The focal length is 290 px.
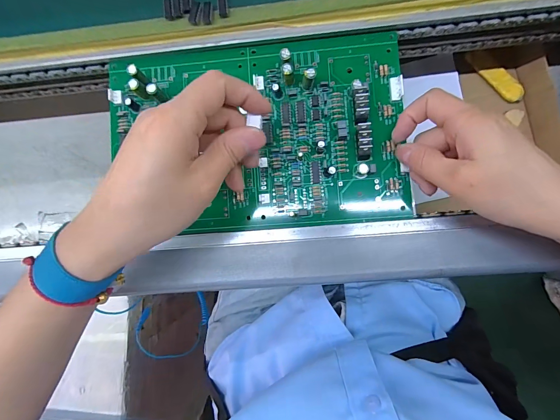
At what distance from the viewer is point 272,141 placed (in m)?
0.259

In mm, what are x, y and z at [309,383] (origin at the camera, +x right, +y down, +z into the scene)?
(23, 135, 230)

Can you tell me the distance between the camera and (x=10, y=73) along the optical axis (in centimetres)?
28.7

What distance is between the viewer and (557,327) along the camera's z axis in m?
0.981

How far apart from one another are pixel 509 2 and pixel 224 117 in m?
0.258

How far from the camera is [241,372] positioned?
1.111 ft

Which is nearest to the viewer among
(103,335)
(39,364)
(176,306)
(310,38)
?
(39,364)

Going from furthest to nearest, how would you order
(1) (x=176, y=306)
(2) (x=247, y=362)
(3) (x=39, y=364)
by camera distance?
(1) (x=176, y=306)
(2) (x=247, y=362)
(3) (x=39, y=364)

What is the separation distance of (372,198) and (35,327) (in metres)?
0.253

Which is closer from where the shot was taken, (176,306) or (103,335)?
(103,335)

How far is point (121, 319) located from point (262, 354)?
30.5cm

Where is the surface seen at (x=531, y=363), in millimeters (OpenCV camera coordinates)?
(913, 559, 1072)

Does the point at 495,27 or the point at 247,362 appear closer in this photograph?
the point at 495,27

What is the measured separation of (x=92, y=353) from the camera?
49.1 centimetres

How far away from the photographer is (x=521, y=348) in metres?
1.094

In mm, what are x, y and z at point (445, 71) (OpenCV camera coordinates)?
(194, -163, 347)

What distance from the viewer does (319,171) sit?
0.253 metres

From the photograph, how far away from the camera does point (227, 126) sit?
0.195 m

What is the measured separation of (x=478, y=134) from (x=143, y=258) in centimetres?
27.1

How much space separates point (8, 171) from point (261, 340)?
395mm

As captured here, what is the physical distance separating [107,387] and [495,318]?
1.332m

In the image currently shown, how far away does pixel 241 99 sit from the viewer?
182 millimetres

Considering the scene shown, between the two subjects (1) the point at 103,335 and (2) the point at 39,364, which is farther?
(1) the point at 103,335
